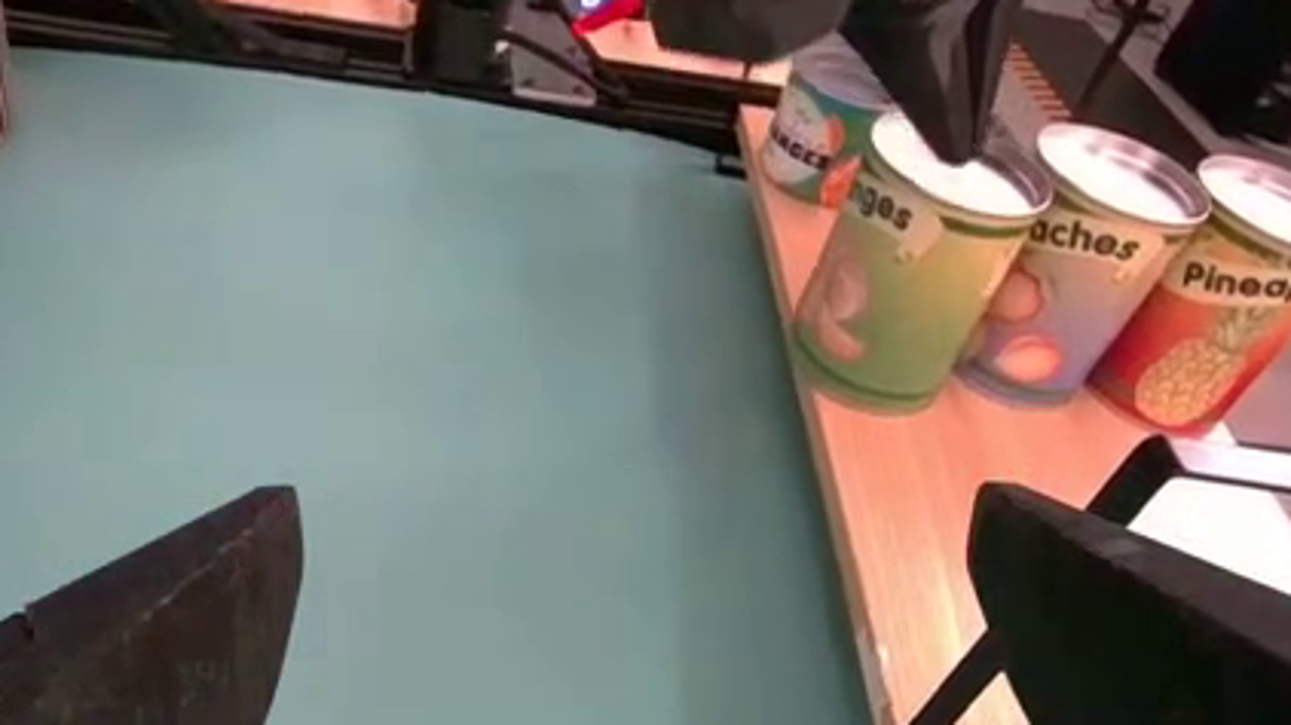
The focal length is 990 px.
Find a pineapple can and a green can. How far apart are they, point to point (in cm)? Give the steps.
Pineapple can: at (1234, 286), depth ≈ 38.2 cm
Green can: at (904, 255), depth ≈ 36.8 cm
Difference across the image ≈ 13.5 cm
Depth difference = 38.2 − 36.8 = 1.4 cm
Total distance = √(difference across the image² + depth difference²) = √(13.5² + 1.4²) = 13.6 cm
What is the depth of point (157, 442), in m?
0.368
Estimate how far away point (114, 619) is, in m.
0.073
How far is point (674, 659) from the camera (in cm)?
34.7
